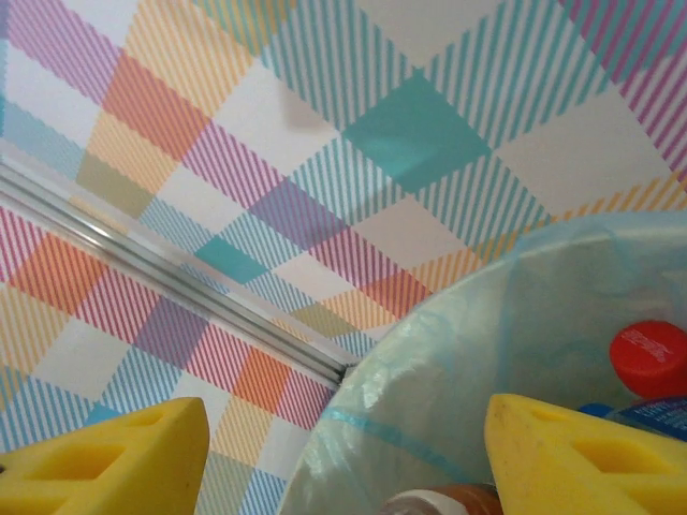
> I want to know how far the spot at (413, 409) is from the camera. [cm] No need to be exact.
22 centimeters
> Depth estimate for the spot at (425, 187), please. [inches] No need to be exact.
15 inches
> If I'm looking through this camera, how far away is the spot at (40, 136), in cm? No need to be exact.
48 centimeters
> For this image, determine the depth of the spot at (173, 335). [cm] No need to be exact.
66 centimeters
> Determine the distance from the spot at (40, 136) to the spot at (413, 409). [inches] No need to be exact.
20 inches
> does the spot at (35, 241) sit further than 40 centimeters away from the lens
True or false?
true
